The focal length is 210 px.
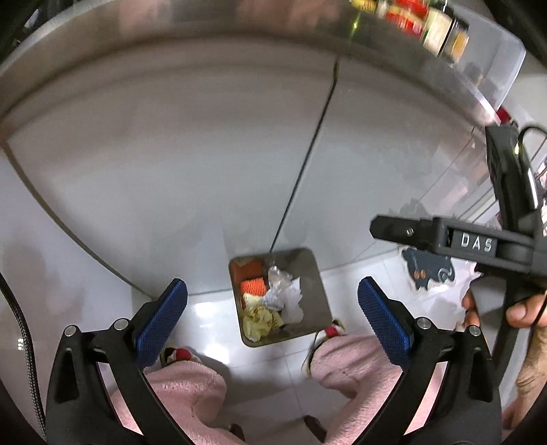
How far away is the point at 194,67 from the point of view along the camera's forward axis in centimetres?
12.1

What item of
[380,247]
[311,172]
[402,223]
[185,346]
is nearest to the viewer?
[402,223]

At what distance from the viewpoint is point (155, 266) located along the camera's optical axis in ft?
1.309

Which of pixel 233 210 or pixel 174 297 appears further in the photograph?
pixel 233 210

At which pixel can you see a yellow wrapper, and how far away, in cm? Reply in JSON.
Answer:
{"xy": [260, 321], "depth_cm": 46.2}

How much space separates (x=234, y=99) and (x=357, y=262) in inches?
34.10

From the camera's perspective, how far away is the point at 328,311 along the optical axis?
413mm

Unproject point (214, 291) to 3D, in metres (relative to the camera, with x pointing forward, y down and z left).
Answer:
(0.678, 0.244, 0.207)

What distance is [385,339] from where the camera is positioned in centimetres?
7.2

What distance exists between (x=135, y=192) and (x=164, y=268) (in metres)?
0.259

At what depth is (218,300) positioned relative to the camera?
70.8cm

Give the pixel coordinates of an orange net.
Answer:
[252,285]

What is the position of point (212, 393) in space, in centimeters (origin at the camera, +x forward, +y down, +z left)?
(37.0, 42.4, 15.3)

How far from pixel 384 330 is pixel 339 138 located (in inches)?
8.34

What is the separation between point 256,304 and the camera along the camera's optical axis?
518 mm

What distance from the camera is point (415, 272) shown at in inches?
36.16

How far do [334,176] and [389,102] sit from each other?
13.4 cm

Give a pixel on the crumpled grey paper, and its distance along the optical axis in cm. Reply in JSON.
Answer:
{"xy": [273, 300], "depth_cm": 49.9}

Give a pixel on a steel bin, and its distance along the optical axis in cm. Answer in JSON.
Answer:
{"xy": [316, 274], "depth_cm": 45.2}

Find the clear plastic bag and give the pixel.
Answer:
(278, 276)

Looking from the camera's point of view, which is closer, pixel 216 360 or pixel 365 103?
pixel 365 103

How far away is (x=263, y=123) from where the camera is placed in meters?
0.189
